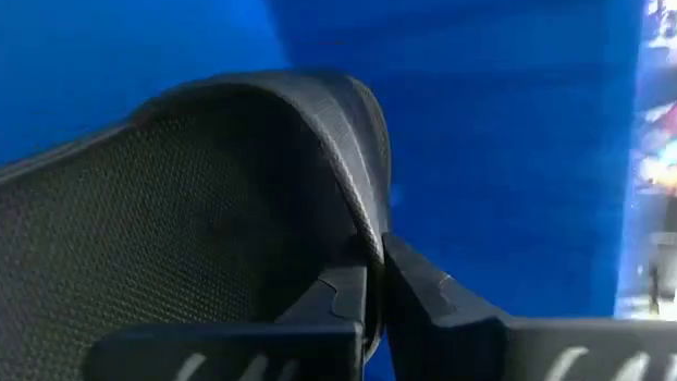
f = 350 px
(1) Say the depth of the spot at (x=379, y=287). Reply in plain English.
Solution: Close to 9.0 cm.
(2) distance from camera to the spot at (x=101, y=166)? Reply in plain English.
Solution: Roughly 12.1 cm from the viewpoint.
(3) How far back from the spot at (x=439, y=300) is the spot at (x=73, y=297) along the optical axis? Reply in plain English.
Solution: 4.3 cm more distance.
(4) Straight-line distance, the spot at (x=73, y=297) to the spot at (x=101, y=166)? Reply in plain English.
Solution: My estimate is 4.3 cm.
